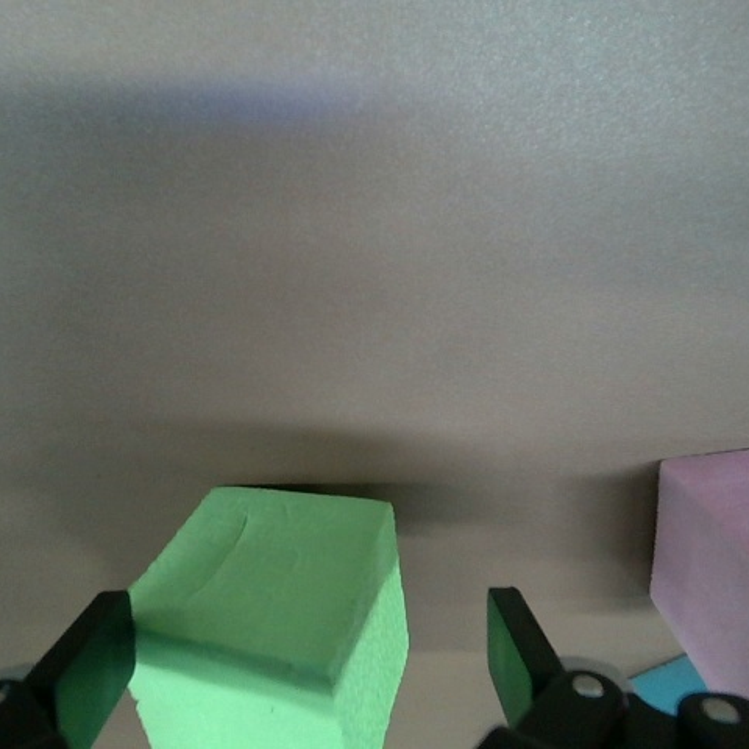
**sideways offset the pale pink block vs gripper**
Looks like 11.0 cm right.

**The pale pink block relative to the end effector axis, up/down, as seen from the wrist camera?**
0.8 cm up relative to the gripper axis.

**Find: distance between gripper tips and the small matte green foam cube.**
Estimated at 2.4 cm.

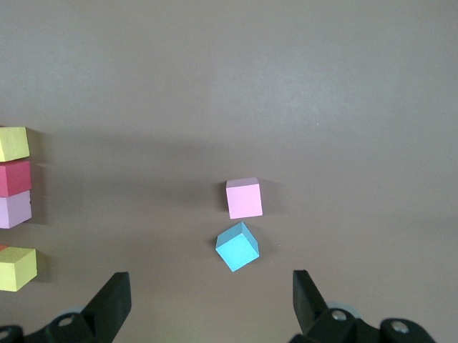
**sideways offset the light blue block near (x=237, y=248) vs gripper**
Looks like 2.8 cm right.

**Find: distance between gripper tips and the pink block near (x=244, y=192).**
Estimated at 33.3 cm.

